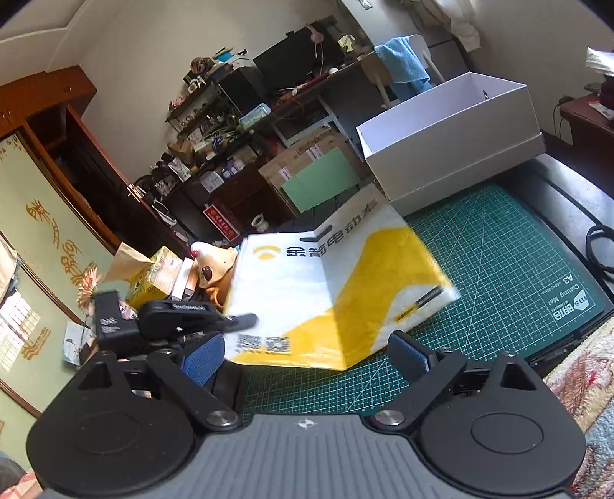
Operator: Could you estimate how far the white box at <453, 142> is from the camera (metres)? Tell me briefly.
Robot: 0.342 meters from the camera.
Operator: How far away from the viewer does the point at <103, 70> sit (metres)? Tell me briefly.
Robot: The point at <103, 70> sits about 1.662 meters away.
Operator: From the camera's point of view, is the point at <239, 218> more than 1 meter away?
Robot: yep
Operator: Straight-line distance, the point at <103, 70> to the white box at <453, 142> (metres)? Tell me briefly.
Robot: Looks like 3.025 meters.
Operator: Is the point at <232, 266> more distant from the camera than 0.3 meters?
Robot: yep
Operator: camera to the point at <148, 212> distance pls
In metres, please. Tell me briefly.
Robot: Close to 2.122 meters.
Operator: Give me the depth of the point at <448, 307>. In metres, please. Tell me briefly.
Robot: It's about 0.301 meters away.
Operator: Which is the more distant of the point at <138, 203> and the point at <443, 312>? Tell me briefly.
Robot: The point at <138, 203> is deeper.
